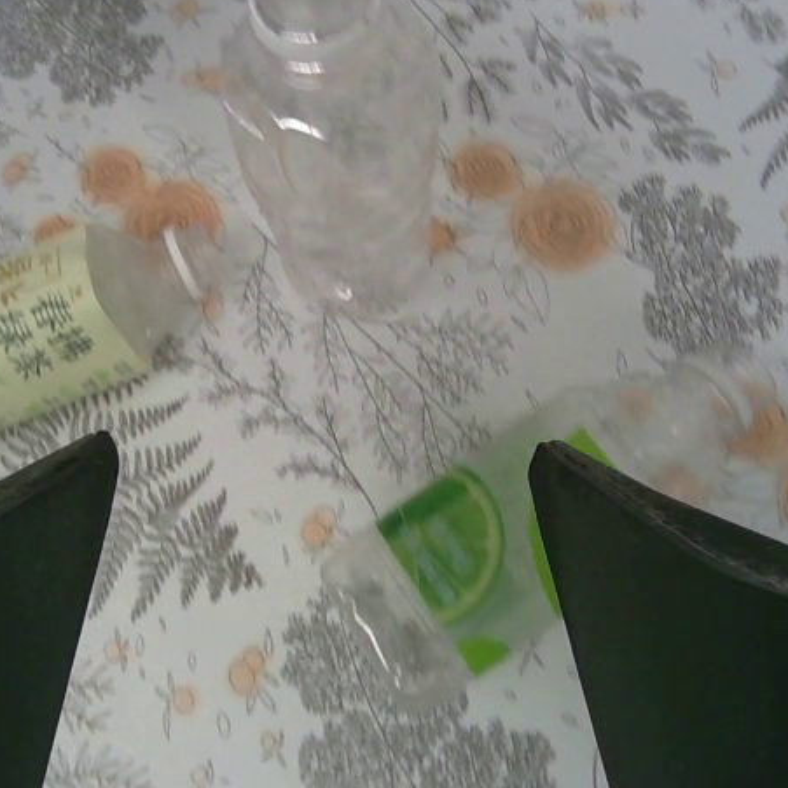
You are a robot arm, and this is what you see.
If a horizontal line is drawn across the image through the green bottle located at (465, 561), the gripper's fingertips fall above it.
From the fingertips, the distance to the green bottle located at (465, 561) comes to 3 inches.
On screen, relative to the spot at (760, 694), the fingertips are higher.
